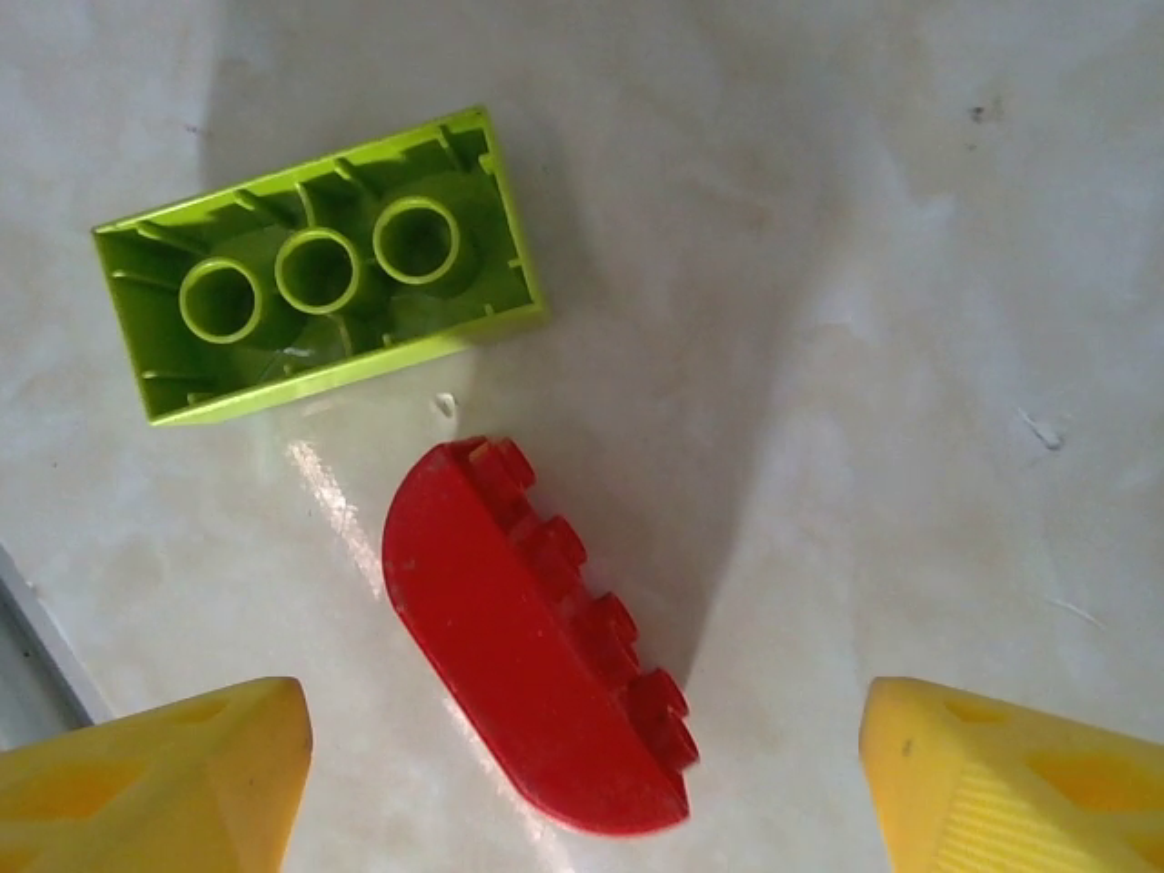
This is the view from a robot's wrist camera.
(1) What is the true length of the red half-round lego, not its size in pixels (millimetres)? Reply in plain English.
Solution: My estimate is 62mm.
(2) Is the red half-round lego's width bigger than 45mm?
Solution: No
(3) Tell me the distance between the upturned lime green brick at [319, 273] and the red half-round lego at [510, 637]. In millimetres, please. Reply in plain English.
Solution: I get 66mm.
